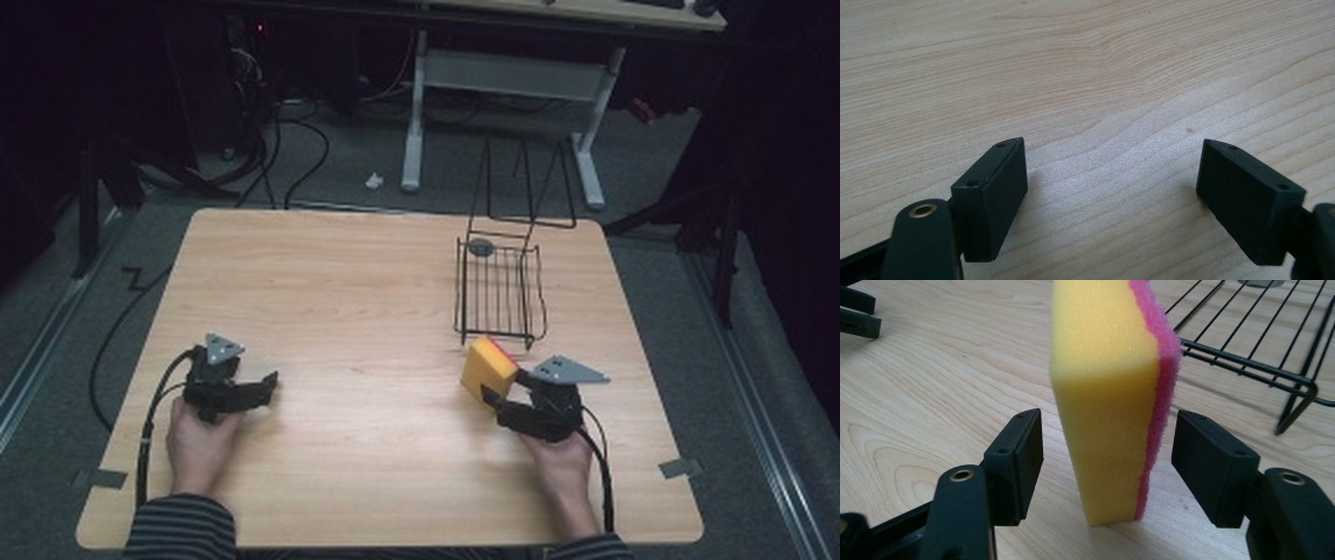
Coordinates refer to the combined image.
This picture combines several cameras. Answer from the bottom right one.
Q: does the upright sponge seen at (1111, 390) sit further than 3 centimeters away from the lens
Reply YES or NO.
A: YES.
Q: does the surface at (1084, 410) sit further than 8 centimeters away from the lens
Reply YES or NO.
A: NO.
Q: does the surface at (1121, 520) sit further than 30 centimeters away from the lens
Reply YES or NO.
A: NO.
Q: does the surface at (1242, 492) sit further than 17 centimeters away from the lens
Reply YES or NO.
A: NO.
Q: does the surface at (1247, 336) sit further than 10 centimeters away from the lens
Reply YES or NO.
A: YES.
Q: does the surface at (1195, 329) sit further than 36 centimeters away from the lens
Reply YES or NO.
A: NO.
